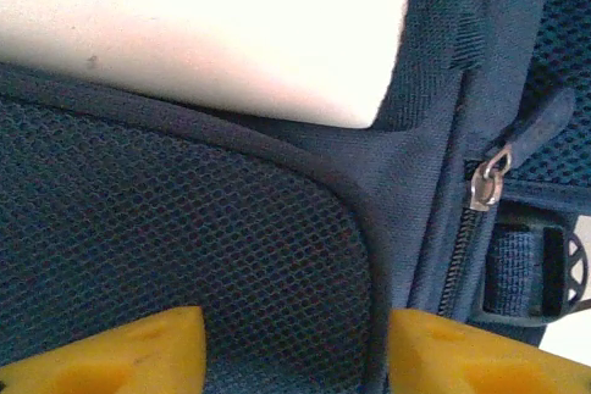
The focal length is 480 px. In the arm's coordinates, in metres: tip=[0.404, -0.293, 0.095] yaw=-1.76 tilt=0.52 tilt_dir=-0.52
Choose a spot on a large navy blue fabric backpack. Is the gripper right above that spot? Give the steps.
Large navy blue fabric backpack: pixel (73, 207)
Spot straight below the gripper: (288, 321)
Offset right in the picture ≈ -0.042 m
Offset up in the picture ≈ 0.023 m
Picture right, in the arm's axes = (cos(yaw), sin(yaw)) = (cos(-1.76), sin(-1.76)) = (-0.188, -0.982)
Picture up, in the arm's axes = (-sin(yaw), cos(yaw)) = (0.982, -0.188)
Move = offset right × picture right + offset up × picture up = -0.042 × (-0.188, -0.982) + 0.023 × (0.982, -0.188) = (0.030, 0.037) m
New position = tip + move = (0.404, -0.293) + (0.030, 0.037) = (0.434, -0.256) m
Length of the move = √(0.030² + 0.037²) = 0.048 m
Lined up (within 0.02 m)? 0.048 ≥ 0.02, so no
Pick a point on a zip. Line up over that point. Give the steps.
Zip: pixel (551, 117)
Spot straight below the gripper: (288, 321)
Offset right in the picture ≈ 0.076 m
Offset up in the picture ≈ 0.045 m
Picture right, in the arm's axes = (cos(yaw), sin(yaw)) = (cos(-1.76), sin(-1.76)) = (-0.188, -0.982)
Picture up, in the arm's axes = (-sin(yaw), cos(yaw)) = (0.982, -0.188)
Move = offset right × picture right + offset up × picture up = 0.076 × (-0.188, -0.982) + 0.045 × (0.982, -0.188) = (0.030, -0.083) m
New position = tip + move = (0.404, -0.293) + (0.030, -0.083) = (0.434, -0.376) m
Length of the move = √(0.030² + (-0.083)²) = 0.088 m
Lined up already (within 0.02 m)? 0.088 ≥ 0.02, so no
